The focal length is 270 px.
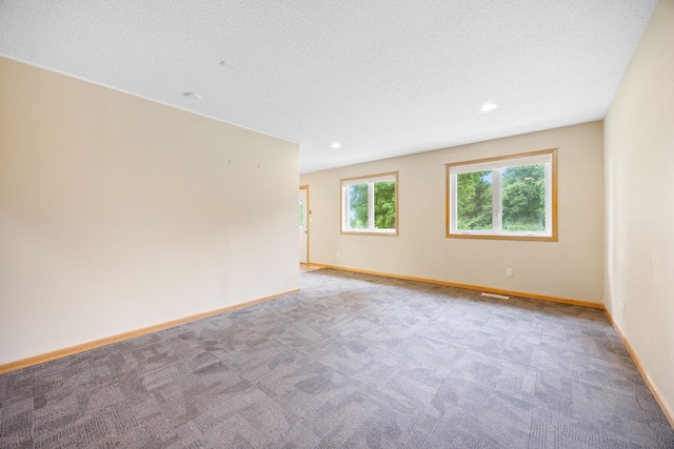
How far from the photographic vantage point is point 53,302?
90.6 inches

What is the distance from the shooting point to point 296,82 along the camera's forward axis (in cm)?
254

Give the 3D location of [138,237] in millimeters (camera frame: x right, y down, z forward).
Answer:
(-2027, 129, 2791)

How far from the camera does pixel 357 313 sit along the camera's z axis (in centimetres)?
336

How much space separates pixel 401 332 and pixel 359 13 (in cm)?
271

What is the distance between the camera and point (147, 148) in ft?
9.37

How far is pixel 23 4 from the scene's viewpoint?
1635 millimetres

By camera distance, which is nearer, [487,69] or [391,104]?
[487,69]

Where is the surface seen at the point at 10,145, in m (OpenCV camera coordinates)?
(-2.57, -0.62, 2.14)

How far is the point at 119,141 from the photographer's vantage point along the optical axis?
2.67 meters

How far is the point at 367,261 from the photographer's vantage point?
596 centimetres

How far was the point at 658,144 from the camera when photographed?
1724 millimetres

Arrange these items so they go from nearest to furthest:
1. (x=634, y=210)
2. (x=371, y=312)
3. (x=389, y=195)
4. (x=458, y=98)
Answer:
(x=634, y=210) < (x=458, y=98) < (x=371, y=312) < (x=389, y=195)

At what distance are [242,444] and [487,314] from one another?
2967mm

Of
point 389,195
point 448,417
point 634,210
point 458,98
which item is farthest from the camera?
point 389,195

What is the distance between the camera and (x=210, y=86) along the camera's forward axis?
2635mm

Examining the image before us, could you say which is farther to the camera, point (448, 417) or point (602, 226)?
point (602, 226)

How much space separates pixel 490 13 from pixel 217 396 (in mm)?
2990

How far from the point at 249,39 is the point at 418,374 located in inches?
108

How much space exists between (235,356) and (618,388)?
9.16 feet

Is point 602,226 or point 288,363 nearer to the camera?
point 288,363

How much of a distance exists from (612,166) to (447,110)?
6.09ft

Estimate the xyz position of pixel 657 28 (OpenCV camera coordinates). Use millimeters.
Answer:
(1976, -1207, 1685)
